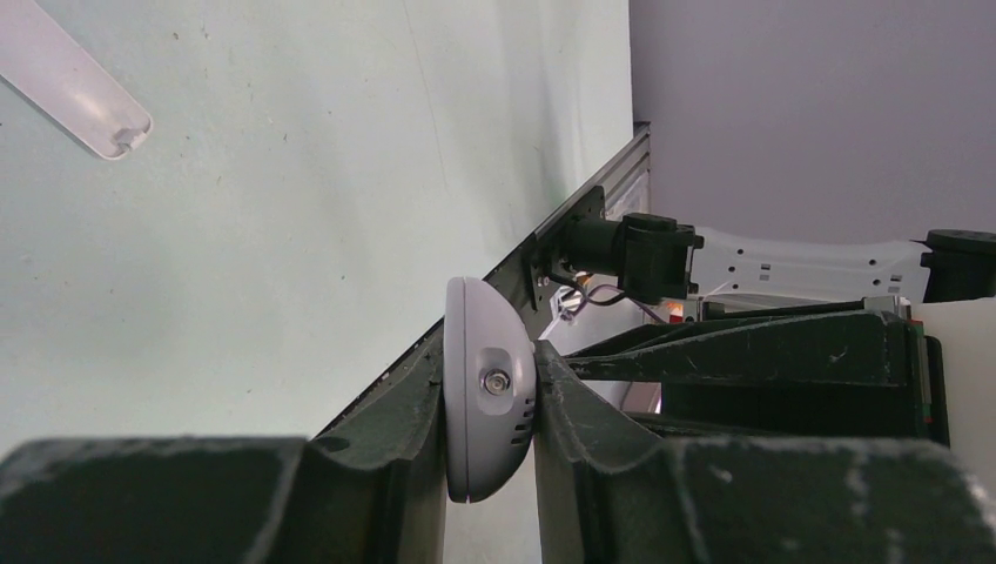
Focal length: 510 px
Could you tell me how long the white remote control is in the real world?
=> Around 4.3 cm.
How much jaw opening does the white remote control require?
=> Around 1.8 cm.
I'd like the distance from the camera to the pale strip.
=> Around 19.6 cm.
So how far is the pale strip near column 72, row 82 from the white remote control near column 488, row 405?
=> Around 21.7 cm.
